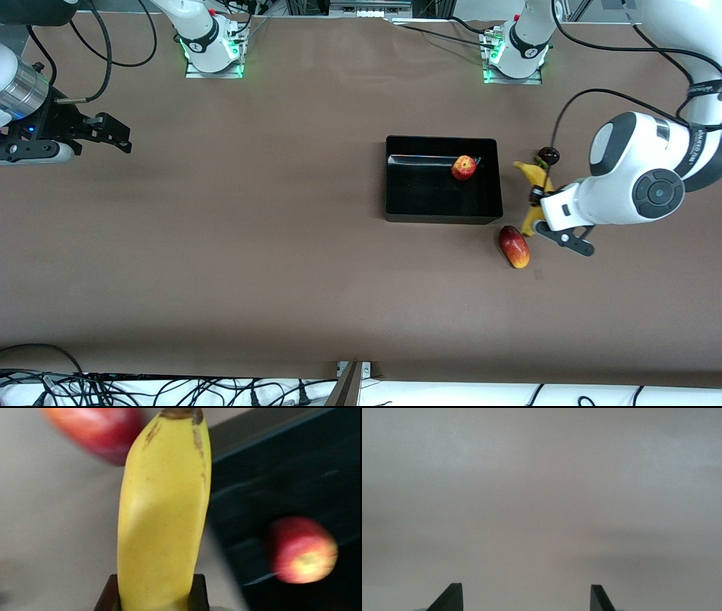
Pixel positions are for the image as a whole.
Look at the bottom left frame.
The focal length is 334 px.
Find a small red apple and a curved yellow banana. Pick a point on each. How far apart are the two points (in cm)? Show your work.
Small red apple: at (301, 551), depth ≈ 35.5 cm
Curved yellow banana: at (158, 533), depth ≈ 12.7 cm
Offset across the image ≈ 15.4 cm
Depth offset = 35.5 - 12.7 = 22.8 cm
Distance = sqrt(offset across the image^2 + depth offset^2) = sqrt(15.4^2 + 22.8^2) = 27.5 cm
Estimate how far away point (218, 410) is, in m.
0.349
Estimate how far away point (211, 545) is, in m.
0.412
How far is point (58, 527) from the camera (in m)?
0.369
